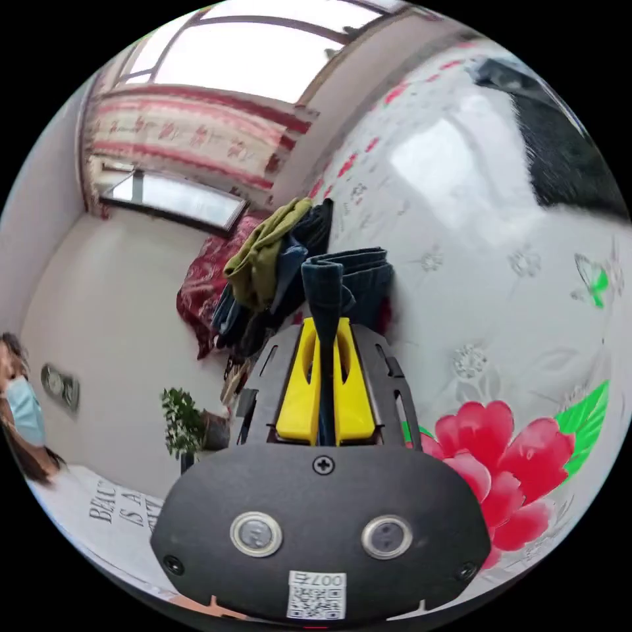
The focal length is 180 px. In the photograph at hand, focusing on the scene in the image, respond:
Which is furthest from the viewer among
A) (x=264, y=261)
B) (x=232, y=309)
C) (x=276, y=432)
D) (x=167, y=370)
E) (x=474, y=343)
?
(x=167, y=370)

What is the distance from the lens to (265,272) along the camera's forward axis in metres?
0.432

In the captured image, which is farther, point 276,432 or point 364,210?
point 364,210

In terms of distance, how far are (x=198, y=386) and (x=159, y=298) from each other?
2.648 feet

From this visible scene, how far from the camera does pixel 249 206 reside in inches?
58.36

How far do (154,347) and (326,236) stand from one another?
57.38 inches

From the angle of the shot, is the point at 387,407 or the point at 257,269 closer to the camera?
the point at 387,407

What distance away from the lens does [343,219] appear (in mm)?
498

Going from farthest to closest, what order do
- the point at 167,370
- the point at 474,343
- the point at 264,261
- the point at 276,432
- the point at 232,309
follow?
the point at 167,370, the point at 232,309, the point at 264,261, the point at 474,343, the point at 276,432

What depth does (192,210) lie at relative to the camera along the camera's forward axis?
1.217 metres

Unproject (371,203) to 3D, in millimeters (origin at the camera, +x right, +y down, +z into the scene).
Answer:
(138, -289, 383)

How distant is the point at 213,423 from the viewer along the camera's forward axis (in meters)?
0.882

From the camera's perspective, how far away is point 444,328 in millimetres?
178

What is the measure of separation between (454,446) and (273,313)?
62.6cm

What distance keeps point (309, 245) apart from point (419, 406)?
1.519 feet

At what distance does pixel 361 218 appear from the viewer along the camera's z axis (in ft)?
1.346

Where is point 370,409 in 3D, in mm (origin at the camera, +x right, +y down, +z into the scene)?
(22, 34, 65)

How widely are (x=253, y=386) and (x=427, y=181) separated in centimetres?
39.2

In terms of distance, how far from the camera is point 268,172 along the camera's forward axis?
1.138 metres

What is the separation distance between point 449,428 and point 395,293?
192mm

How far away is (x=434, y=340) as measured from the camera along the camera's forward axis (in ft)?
0.608

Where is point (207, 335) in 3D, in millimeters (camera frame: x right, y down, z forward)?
(-858, 107, 1322)

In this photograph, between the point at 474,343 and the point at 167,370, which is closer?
the point at 474,343
